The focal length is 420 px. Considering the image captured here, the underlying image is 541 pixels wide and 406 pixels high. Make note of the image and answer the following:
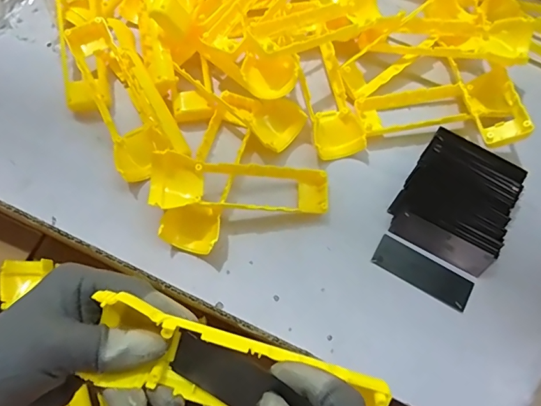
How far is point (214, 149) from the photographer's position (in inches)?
16.71

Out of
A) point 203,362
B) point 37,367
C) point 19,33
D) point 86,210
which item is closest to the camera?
point 37,367

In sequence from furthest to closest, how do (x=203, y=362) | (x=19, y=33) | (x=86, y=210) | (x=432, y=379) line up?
(x=19, y=33) > (x=86, y=210) > (x=432, y=379) > (x=203, y=362)

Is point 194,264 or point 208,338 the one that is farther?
point 194,264

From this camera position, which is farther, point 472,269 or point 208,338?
point 472,269

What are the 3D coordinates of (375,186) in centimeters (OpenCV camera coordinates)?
(10.5, -1.7, 41.5)

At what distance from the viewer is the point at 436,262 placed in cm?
39.2

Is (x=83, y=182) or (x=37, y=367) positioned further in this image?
(x=83, y=182)

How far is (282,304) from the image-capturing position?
14.94 inches

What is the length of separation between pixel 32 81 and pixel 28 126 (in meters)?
0.057

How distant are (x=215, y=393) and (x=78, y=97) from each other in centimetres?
32.0

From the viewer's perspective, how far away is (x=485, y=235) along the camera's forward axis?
15.00 inches

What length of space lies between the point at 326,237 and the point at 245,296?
3.71 inches

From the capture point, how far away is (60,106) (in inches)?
17.01

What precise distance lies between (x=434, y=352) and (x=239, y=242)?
7.89 inches

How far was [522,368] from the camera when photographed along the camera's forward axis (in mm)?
371

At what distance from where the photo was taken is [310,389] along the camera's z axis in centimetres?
19.3

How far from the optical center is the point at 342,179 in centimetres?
41.9

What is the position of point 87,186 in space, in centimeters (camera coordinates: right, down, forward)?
(-18.0, -1.7, 40.9)

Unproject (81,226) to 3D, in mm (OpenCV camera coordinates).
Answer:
(-182, 22, 401)

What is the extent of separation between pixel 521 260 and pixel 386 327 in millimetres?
149

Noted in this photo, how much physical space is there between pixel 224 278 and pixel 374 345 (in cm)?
14.7

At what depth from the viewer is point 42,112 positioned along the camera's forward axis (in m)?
0.436
